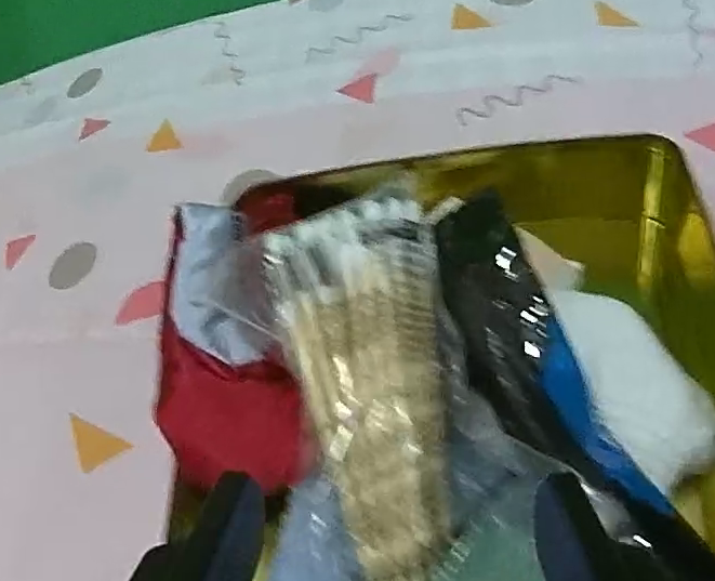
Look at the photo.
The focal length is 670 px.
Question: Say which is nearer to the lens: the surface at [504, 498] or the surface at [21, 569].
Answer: The surface at [504, 498] sits closer.

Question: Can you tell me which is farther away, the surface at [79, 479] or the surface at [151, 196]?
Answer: The surface at [151, 196].

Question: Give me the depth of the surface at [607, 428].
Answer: Looks like 0.177 m.

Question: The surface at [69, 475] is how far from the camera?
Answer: Estimated at 0.259 m.

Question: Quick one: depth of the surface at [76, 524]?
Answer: Roughly 0.244 m from the viewpoint.

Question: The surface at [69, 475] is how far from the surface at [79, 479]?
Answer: About 0.006 m, straight-line.

